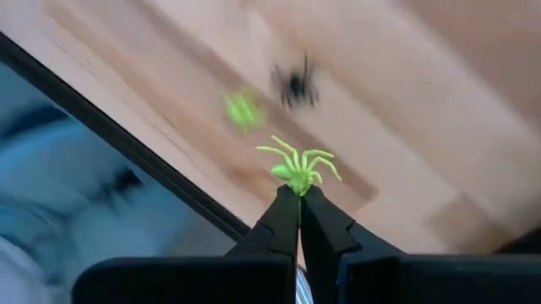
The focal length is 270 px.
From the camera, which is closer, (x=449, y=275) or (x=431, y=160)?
(x=449, y=275)

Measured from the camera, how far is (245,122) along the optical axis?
195mm

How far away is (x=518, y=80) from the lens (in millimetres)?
152

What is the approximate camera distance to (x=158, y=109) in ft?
0.673

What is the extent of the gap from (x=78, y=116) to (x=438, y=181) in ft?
0.911

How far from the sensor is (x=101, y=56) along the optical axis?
0.650 feet

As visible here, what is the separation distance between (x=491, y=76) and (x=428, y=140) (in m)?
0.048

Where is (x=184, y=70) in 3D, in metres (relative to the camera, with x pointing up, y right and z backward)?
(0.057, -0.064, -0.190)

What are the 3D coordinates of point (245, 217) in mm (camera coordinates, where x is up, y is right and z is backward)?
(-54, -25, -227)

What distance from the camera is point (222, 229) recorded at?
23.4 cm

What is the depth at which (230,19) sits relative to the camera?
17.1cm

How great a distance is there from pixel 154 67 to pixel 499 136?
0.749 feet

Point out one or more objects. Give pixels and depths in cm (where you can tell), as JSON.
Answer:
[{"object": "light green spider trinket", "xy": [297, 167]}, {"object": "black spider", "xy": [295, 82], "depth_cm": 17.7}]

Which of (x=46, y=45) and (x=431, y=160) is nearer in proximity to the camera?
(x=431, y=160)

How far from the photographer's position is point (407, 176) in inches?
7.31

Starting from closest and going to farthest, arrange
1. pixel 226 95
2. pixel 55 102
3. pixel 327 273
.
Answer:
pixel 327 273
pixel 226 95
pixel 55 102

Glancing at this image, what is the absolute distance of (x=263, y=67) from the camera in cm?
17.8

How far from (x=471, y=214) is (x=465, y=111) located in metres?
0.073
